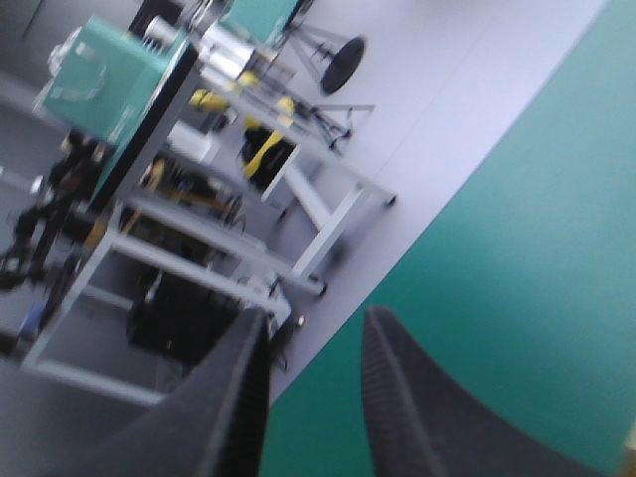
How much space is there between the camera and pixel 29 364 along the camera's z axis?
218.5 centimetres

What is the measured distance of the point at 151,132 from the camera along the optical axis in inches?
84.16

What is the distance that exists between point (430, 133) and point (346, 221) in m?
0.548

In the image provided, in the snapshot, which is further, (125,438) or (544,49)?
(544,49)

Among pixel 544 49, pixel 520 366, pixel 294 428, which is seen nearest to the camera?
pixel 520 366

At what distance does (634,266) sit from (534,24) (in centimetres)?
184.2

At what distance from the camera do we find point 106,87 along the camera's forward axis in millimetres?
2095

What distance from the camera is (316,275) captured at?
7.691 ft

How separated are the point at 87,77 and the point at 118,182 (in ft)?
1.515

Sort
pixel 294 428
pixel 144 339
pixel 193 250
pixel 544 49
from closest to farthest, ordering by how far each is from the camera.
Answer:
pixel 294 428 → pixel 544 49 → pixel 144 339 → pixel 193 250

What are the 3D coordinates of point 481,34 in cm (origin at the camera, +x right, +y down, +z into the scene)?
(75.4, -81.2, 223.5)

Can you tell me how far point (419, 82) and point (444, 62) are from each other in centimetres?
15.8

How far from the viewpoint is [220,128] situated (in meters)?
4.598

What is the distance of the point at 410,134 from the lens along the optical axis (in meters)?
2.303

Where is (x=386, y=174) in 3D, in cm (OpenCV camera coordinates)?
(33.8, -18.6, 230.5)

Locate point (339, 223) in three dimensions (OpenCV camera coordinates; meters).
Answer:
(0.118, 0.043, 2.289)

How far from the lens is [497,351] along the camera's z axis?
45.9 cm

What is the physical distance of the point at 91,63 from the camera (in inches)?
80.37

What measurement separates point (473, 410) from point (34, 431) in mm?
2627

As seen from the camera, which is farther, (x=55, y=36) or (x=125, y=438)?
(x=55, y=36)

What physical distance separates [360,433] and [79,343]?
9.212 ft

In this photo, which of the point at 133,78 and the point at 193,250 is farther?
the point at 193,250

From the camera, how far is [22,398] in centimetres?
227.1
